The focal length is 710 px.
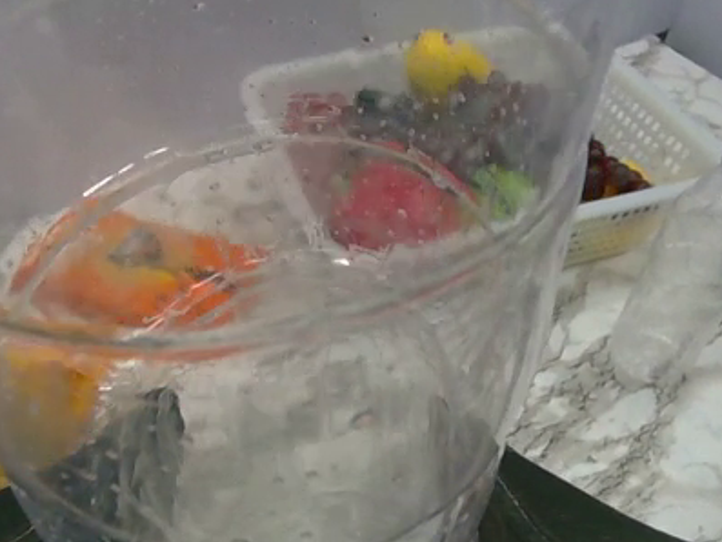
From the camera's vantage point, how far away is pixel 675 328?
50.7 cm

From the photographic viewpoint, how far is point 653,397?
0.539 meters

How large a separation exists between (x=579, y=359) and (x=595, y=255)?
0.111 meters

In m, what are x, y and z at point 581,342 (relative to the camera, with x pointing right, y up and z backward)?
(0.176, -0.058, -0.573)

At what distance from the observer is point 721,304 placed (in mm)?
484

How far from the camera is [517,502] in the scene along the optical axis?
8.9 centimetres

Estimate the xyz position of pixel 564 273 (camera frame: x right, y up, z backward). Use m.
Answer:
(0.177, -0.003, -0.627)

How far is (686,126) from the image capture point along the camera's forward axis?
0.611 m

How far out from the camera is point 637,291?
1.703 feet

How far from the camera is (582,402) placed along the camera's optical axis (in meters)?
0.532

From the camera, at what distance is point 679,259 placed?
1.530 ft

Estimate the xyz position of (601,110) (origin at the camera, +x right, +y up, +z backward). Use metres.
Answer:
(0.226, 0.151, -0.691)

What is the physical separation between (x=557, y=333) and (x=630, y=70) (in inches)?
10.54

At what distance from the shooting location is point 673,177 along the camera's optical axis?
61.9cm
